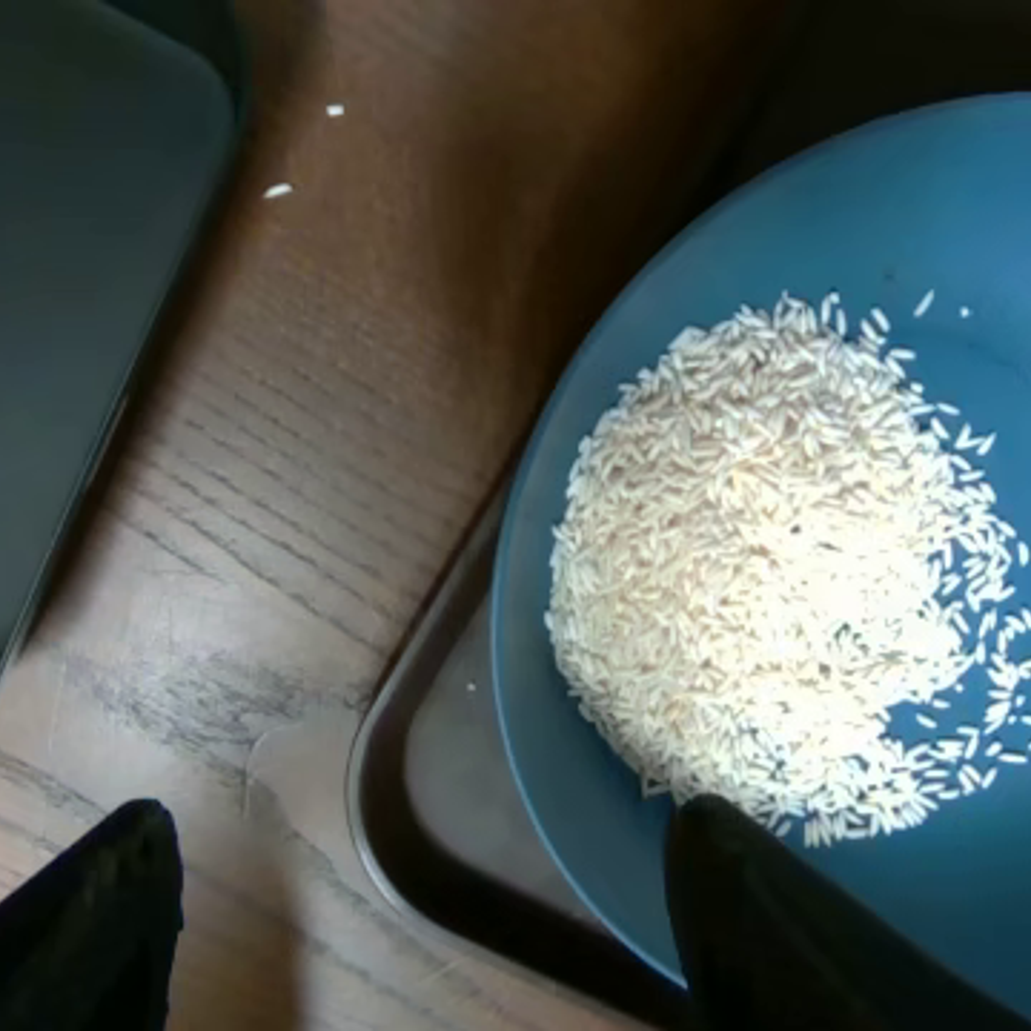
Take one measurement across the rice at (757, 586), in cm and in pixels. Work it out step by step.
Real size: about 11.5 cm
Edges: (552, 644), (996, 520)
Size in pixels = sqrt((996 - 552)^2 + (644 - 520)^2) = 461 px
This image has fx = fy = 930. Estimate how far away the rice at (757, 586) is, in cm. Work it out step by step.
Distance = focal length * real size / size in pixels = 930 * 11.5 / 461 = 23.2 cm
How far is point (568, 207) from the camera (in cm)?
21.7
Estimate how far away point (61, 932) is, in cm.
6.6
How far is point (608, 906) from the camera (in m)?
0.201
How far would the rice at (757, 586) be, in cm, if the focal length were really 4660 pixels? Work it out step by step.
Distance = focal length * real size / size in pixels = 4660 * 11.5 / 461 = 116.2 cm
